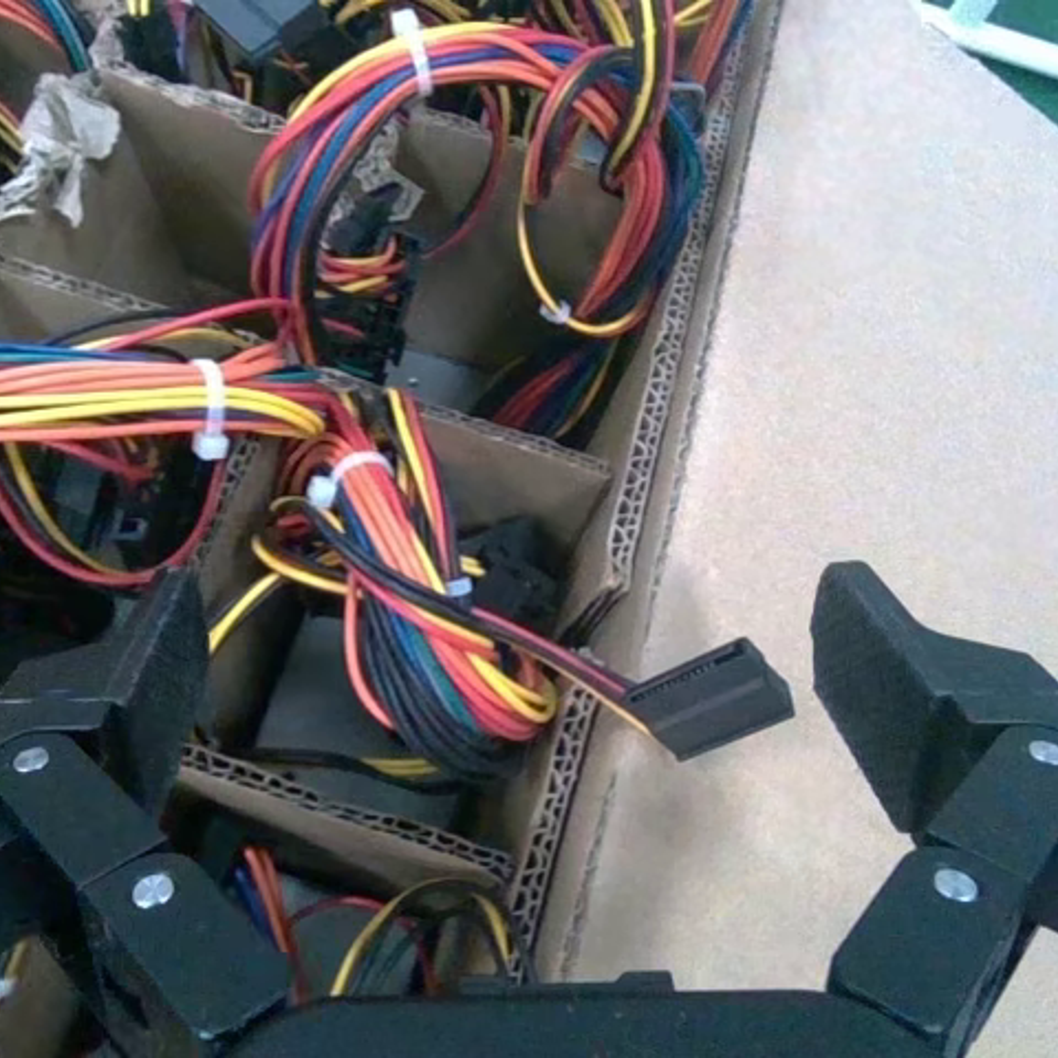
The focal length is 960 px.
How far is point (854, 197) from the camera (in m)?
0.250
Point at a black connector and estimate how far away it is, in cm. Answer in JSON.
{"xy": [708, 704], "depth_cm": 15.6}
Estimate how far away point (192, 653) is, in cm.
14.8
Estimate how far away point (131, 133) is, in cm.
26.5
